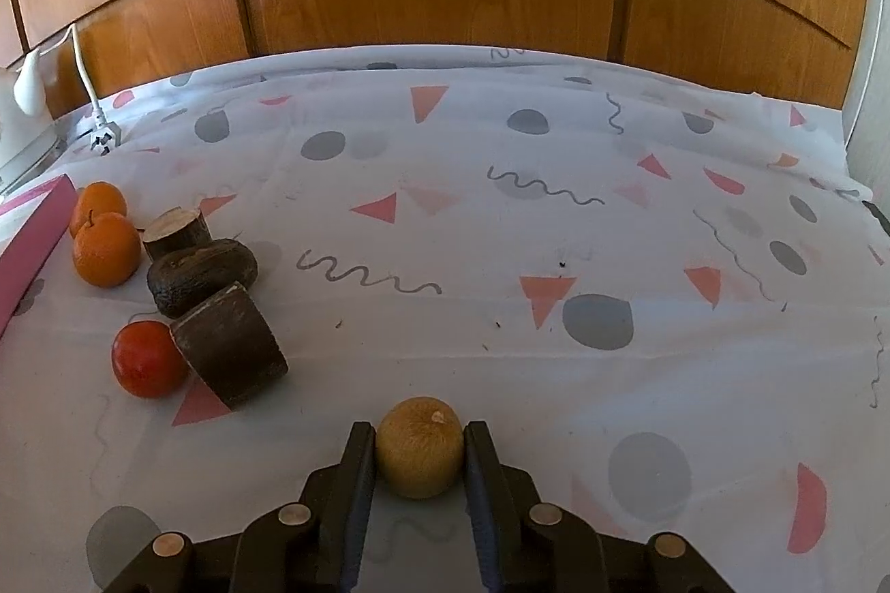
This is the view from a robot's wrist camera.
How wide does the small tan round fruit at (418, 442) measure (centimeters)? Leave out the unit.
2.4

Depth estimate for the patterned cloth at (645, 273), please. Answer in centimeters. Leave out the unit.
17.1

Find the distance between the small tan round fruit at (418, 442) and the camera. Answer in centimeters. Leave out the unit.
10.7

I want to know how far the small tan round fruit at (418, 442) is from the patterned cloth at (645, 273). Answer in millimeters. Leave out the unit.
134

